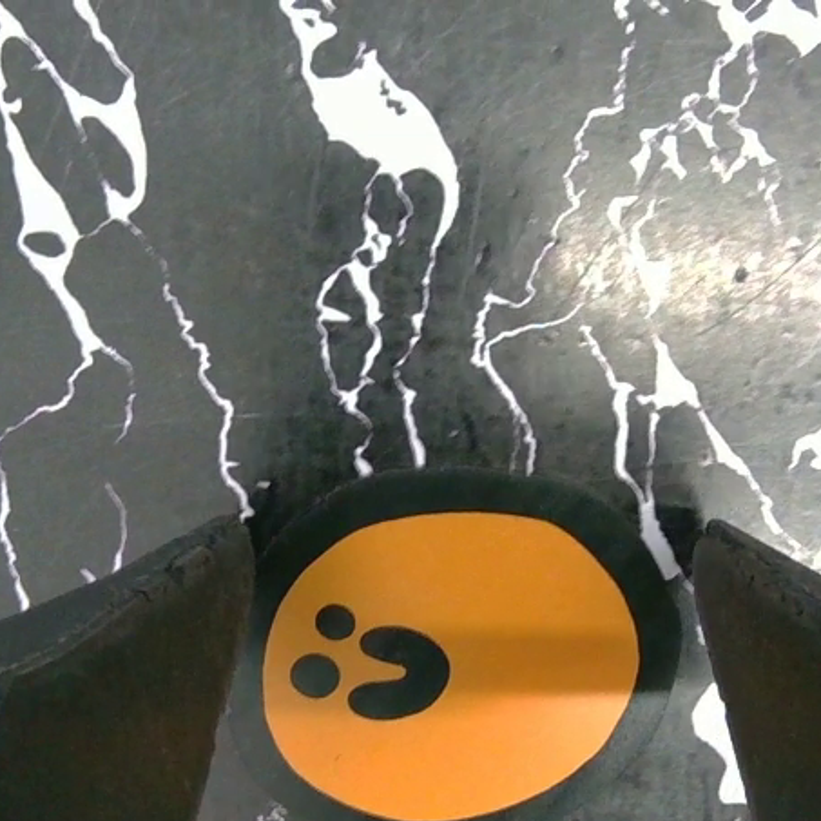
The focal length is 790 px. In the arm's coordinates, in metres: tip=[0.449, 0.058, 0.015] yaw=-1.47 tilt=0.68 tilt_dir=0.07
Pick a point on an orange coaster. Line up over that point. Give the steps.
Orange coaster: at (457, 671)
Where the gripper would land: (471, 535)
Error right in the image: about -0.003 m
Error up in the image: about -0.028 m
Image right, in the arm's axes = (cos(yaw), sin(yaw)) = (cos(-1.47), sin(-1.47)) = (0.101, -0.995)
Image up, in the arm's axes = (-sin(yaw), cos(yaw)) = (0.995, 0.101)
Move = error right * image right + error up * image up = -0.003 * (0.101, -0.995) + (-0.028) * (0.995, 0.101) = (-0.028, 0.000) m
Target = tip + move = (0.449, 0.058) + (-0.028, 0.000) = (0.421, 0.058) m
Distance to move = sqrt((-0.028)^2 + 0.000^2) = 0.028 m
Lined up to begin with (within 0.02 m)? 0.028 >= 0.02, so no
